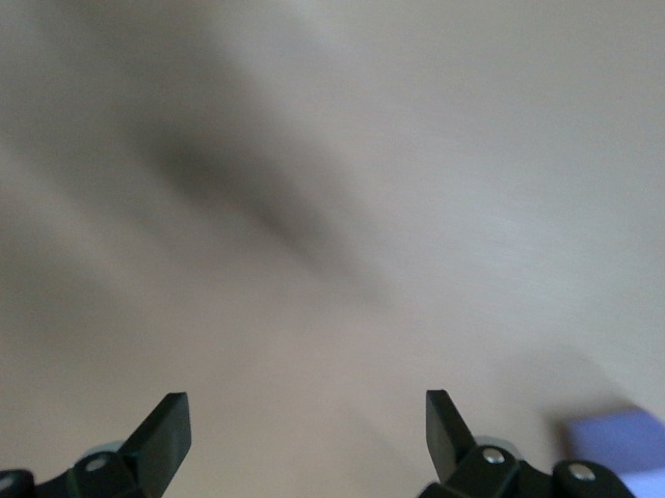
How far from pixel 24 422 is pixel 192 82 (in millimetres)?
335

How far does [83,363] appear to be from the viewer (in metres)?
0.344

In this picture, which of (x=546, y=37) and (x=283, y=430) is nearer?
(x=546, y=37)

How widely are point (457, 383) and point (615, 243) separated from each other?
157mm

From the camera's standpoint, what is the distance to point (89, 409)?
350 millimetres

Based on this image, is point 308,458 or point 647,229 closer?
point 647,229

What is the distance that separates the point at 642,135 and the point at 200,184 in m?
0.321

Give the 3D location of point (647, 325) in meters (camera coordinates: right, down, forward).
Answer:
(0.234, 0.056, 0.298)

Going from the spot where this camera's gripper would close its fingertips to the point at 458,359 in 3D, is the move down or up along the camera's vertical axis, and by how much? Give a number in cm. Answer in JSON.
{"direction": "down", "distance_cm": 2.6}

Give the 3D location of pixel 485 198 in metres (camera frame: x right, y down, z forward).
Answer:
(0.110, -0.038, 0.293)

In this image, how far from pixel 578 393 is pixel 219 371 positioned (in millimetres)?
287

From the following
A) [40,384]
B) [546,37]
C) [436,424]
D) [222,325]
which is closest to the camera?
[436,424]

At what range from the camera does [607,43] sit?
0.887 feet

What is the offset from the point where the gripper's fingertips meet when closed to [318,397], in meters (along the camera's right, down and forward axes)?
(-0.003, 0.062, 0.167)

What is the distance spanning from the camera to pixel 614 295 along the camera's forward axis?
297 mm

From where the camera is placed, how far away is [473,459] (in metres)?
0.103

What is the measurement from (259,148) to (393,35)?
0.125m

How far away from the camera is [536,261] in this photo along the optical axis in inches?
11.72

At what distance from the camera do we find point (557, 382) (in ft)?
1.022

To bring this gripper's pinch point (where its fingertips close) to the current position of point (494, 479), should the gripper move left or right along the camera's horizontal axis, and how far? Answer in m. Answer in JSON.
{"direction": "right", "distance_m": 0.048}

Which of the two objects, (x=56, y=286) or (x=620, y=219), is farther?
(x=56, y=286)

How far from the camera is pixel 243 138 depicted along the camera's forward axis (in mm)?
301

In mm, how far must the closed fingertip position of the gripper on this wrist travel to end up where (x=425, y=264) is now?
169

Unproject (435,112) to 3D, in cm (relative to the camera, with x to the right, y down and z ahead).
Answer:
(7.2, -9.9, 28.7)

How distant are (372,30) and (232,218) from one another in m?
0.171

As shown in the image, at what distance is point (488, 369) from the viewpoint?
314mm

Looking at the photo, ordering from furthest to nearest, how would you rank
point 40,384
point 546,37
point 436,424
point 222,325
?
point 40,384
point 222,325
point 546,37
point 436,424
